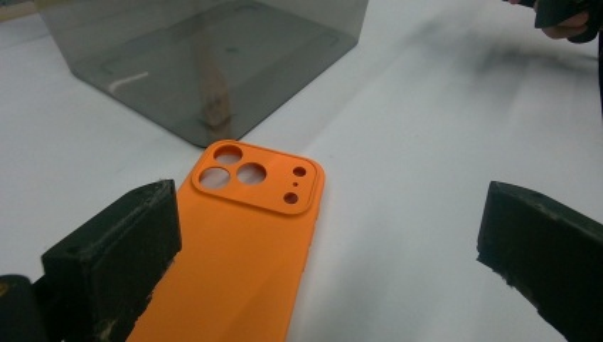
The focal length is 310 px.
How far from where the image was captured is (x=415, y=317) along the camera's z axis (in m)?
0.141

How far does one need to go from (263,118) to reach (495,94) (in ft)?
0.709

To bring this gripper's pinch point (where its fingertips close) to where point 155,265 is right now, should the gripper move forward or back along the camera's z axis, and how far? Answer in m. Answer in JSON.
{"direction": "back", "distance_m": 0.038}

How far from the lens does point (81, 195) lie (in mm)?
167

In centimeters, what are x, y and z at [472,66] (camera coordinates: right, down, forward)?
(17.7, -10.6, 31.3)

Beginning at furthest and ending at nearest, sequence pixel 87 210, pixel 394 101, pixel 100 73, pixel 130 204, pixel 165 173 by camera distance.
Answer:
pixel 394 101
pixel 100 73
pixel 165 173
pixel 87 210
pixel 130 204

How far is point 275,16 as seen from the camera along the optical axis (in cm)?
17.5

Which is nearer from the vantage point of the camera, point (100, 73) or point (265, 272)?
point (265, 272)

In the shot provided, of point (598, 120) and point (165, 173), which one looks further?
point (598, 120)

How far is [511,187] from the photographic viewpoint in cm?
8.0

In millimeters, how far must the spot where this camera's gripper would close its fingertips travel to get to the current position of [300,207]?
49

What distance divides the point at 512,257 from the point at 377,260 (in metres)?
0.086

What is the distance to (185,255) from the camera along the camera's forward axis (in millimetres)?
138

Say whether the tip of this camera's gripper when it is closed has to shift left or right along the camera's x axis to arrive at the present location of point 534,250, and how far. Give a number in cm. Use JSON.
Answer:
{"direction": "right", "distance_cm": 4.4}

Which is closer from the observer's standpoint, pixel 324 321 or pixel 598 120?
pixel 324 321

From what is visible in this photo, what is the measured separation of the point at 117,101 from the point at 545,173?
1.017 ft

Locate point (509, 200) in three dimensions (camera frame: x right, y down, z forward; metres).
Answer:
(0.053, 0.007, 0.077)

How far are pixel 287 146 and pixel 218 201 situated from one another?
0.223ft

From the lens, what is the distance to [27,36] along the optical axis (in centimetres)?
26.8

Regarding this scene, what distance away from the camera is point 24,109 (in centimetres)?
20.7

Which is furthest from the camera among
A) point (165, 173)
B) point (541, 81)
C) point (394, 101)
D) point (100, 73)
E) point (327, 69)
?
point (541, 81)

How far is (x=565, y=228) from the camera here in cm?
6.5

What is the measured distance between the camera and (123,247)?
62 mm

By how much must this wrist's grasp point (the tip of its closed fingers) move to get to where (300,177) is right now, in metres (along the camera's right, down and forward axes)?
(-0.010, -0.003, 0.059)

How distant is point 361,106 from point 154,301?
7.67 inches

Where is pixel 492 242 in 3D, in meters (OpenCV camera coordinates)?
(0.052, 0.020, 0.082)

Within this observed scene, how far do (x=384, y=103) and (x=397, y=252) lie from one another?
135mm
